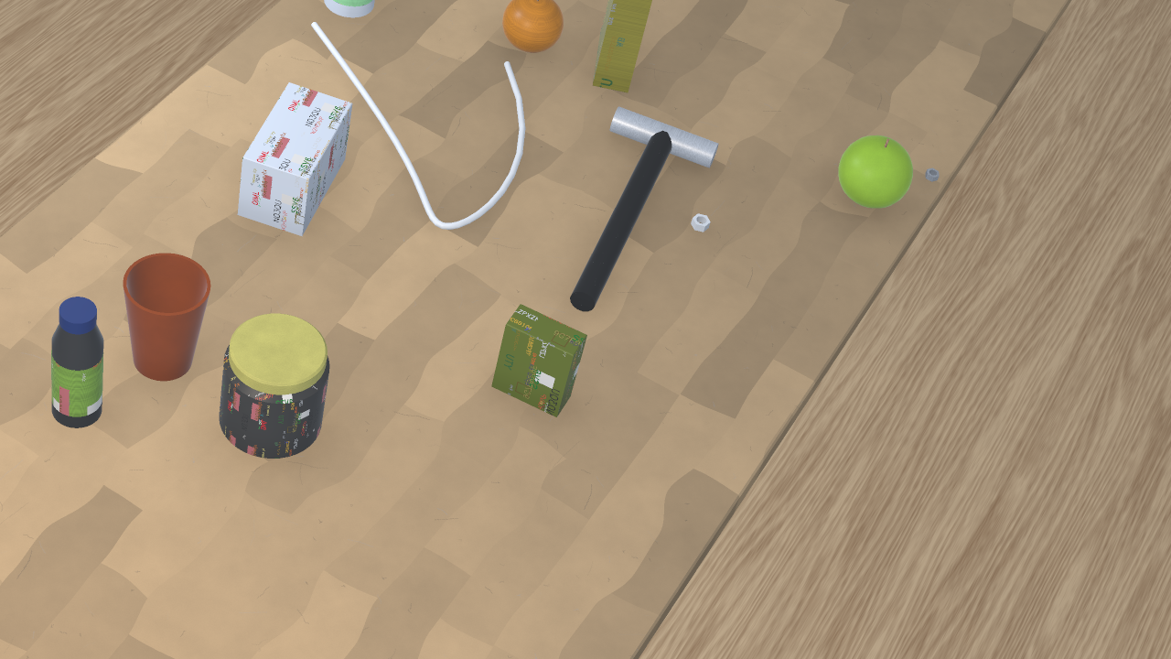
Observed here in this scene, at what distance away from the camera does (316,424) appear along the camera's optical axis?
70.20 inches

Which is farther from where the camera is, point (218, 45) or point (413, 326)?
point (218, 45)

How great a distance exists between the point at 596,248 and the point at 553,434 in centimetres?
22.6

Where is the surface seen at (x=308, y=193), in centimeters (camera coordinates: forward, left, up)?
(193.6, 25.8, 12.6)

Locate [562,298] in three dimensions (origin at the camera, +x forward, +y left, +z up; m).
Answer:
(1.979, 0.022, 0.029)

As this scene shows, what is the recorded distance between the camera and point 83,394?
1.739 meters

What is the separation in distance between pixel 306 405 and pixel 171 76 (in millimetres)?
1367

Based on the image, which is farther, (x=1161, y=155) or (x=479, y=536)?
(x=1161, y=155)

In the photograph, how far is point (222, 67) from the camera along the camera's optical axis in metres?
2.112

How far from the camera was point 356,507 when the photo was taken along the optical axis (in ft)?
5.799

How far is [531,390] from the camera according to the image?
1867 mm

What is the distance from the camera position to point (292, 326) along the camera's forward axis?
1.760 metres

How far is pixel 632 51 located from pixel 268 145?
1.400 feet

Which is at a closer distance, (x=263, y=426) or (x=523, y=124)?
(x=263, y=426)

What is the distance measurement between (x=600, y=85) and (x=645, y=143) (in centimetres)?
9.8

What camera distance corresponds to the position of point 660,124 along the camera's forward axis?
2.136 m

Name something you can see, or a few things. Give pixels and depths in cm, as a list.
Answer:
- hammer [636, 193]: 206.1 cm

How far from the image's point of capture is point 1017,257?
306.4 cm
